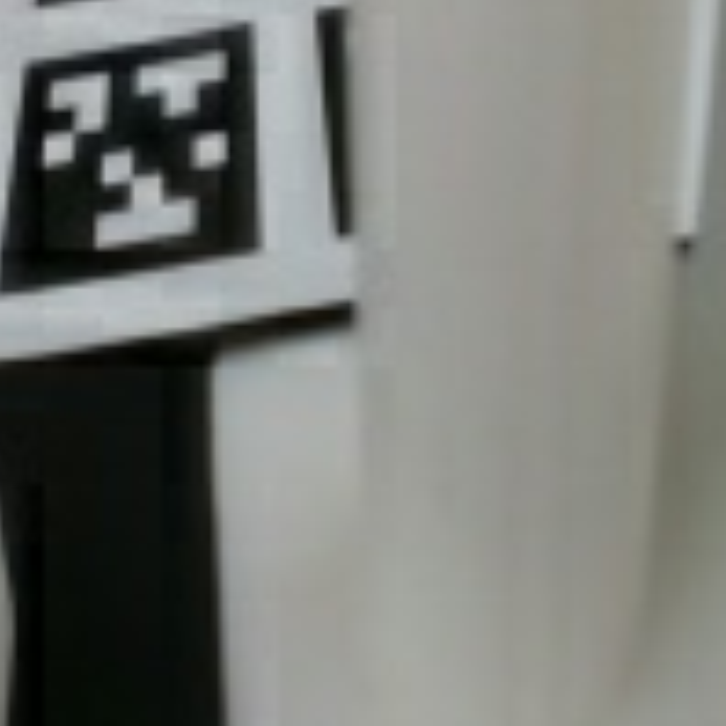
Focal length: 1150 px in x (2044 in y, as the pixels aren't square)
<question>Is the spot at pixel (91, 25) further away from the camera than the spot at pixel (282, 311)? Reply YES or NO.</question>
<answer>YES</answer>
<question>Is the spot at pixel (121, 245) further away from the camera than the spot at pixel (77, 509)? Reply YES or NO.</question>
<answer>YES</answer>
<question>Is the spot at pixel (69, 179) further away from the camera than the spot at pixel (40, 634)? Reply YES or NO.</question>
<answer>YES</answer>
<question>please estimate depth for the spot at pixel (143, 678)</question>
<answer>roughly 15.6 centimetres</answer>
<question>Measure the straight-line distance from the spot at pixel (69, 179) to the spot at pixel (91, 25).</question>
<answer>roughly 3.5 centimetres</answer>
